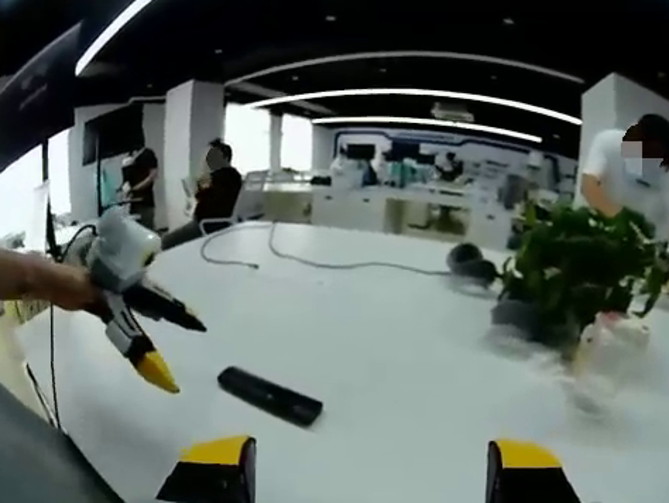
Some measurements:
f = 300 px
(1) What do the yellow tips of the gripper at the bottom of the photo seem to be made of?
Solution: They seem to be made of plastic or a rubbery material.
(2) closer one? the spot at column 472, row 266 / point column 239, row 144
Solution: spot at column 472, row 266
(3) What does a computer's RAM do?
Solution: RAM temporarily holds the data and programs that the computer is using so the processor can reach them quickly.
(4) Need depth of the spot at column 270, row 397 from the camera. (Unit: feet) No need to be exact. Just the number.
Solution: 1
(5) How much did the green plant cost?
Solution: I can't tell what the plant cost from a photo.
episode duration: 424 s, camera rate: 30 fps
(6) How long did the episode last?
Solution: The episode lasted 424 s.
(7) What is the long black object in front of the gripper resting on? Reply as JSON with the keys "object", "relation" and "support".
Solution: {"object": "long black object", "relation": "on", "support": "white table"}
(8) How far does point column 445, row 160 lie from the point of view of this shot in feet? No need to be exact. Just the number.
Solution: 18
